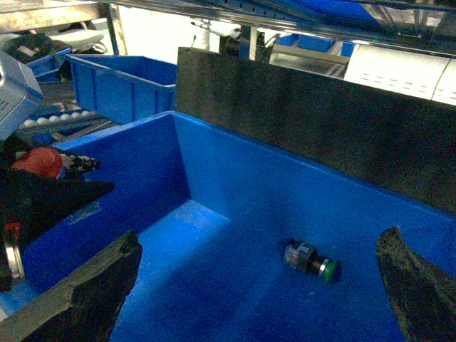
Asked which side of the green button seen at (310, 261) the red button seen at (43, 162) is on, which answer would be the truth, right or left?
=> left
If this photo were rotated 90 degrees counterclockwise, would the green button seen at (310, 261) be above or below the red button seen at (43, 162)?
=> above
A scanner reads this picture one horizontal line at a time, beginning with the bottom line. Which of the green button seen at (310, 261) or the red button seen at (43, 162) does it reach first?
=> the green button
